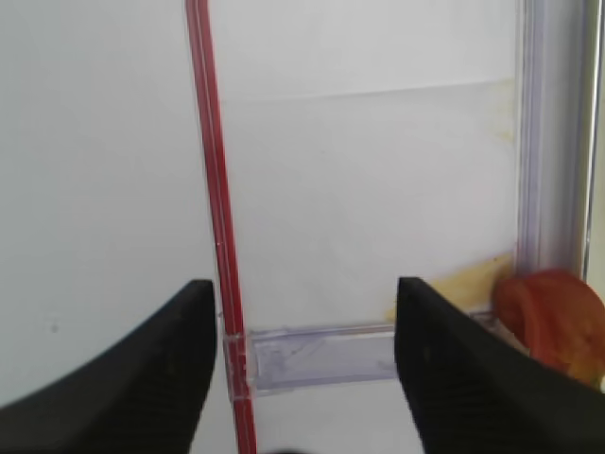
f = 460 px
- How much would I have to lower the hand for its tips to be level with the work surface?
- 13.1cm
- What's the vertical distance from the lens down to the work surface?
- 24.2cm
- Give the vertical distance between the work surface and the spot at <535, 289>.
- 2.9cm
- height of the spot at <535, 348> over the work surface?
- 4.3cm
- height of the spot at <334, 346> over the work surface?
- 0.0cm
